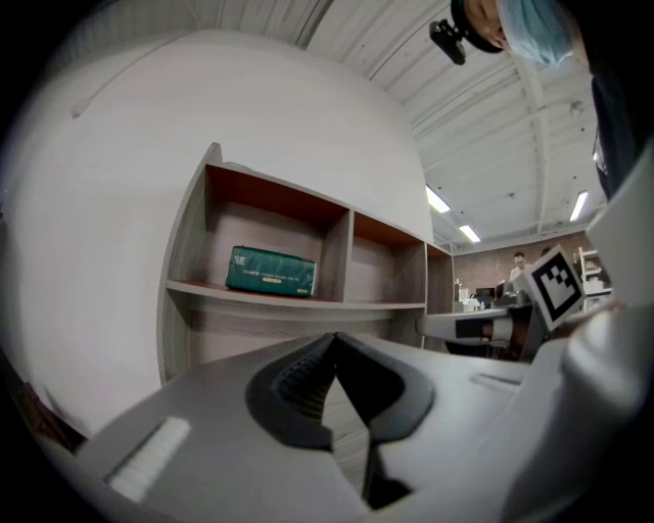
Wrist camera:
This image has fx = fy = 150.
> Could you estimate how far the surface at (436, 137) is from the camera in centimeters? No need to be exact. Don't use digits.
One hundred twenty centimetres.
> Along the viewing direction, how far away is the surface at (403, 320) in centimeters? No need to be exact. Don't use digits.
Forty-eight centimetres.
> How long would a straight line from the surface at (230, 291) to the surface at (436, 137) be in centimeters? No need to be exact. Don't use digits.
Two hundred fourteen centimetres.
